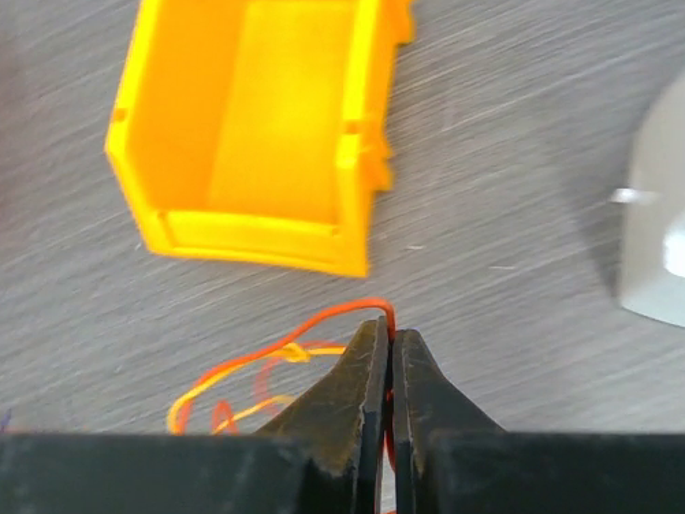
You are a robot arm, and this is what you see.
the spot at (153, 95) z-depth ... 0.30m
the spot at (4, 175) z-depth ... 0.40m
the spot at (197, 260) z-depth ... 0.35m
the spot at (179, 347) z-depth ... 0.34m
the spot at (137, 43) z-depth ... 0.30m
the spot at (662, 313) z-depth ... 0.26m
